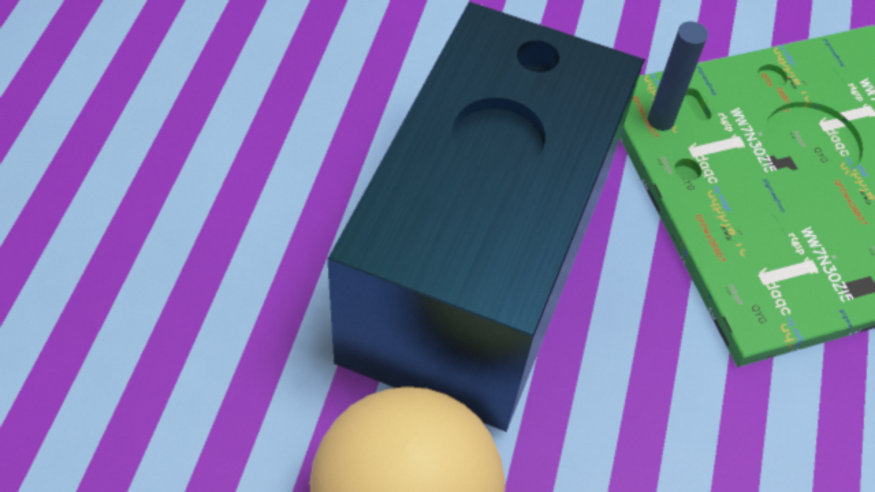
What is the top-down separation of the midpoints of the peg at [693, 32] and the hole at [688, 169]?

~1.0 inches

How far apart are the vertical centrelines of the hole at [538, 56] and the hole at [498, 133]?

~1.4 inches

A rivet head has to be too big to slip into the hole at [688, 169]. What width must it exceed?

~0.4 inches

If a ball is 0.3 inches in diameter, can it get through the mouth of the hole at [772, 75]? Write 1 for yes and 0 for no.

1

